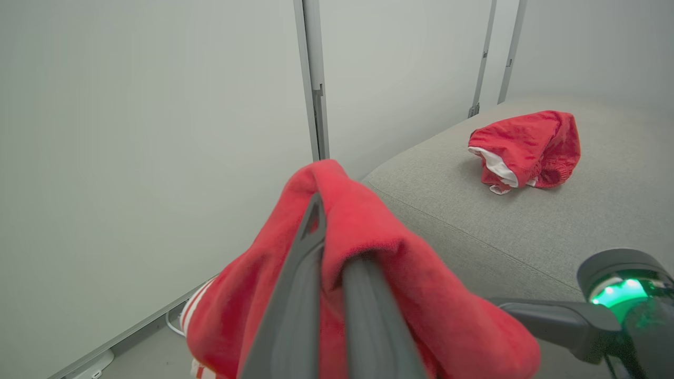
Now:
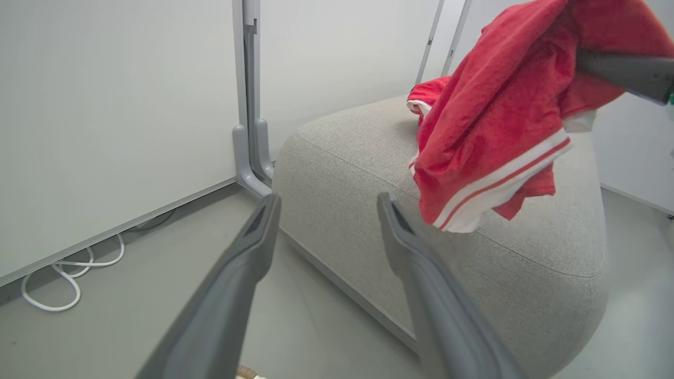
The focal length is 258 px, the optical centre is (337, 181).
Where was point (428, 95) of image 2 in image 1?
[488, 140]
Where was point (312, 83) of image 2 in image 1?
[372, 123]
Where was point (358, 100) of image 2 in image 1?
[416, 127]
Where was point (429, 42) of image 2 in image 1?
[485, 55]
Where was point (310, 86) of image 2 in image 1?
[370, 125]
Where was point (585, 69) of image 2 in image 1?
moved
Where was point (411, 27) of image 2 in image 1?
[463, 47]
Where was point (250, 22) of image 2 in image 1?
[317, 87]
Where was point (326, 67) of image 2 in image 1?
[384, 105]
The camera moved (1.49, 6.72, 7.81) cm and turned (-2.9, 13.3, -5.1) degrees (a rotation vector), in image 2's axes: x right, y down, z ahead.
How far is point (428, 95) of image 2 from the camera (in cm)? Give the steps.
In image 1: (488, 140)
Lens distortion: small
Corrected for the turn = (488, 140) rotated by (2.9, -13.3, 5.1) degrees = (420, 141)
Disparity in y = 141 - 95 = 46 px
Pixels from centre = 141 - 181 = -40 px
Depth = (focal length · move down - pixels from centre · move ahead) / disparity = (258 · 6.72 - (-40) · 7.81) / 46 = (1733.76 - (-312.4)) / 46 = 2046.16 / 46 = 44.5 cm
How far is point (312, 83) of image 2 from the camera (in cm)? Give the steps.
In image 1: (372, 123)
Lens distortion: small
Corrected for the turn = (372, 123) rotated by (2.9, -13.3, 5.1) degrees = (318, 110)
Disparity in y = 110 - 83 = 27 px
Pixels from centre = 110 - 181 = -71 px
Depth = (focal length · move down - pixels from centre · move ahead) / disparity = (258 · 6.72 - (-71) · 7.81) / 27 = (1733.76 - (-554.51)) / 27 = 2288.27 / 27 = 84.8 cm
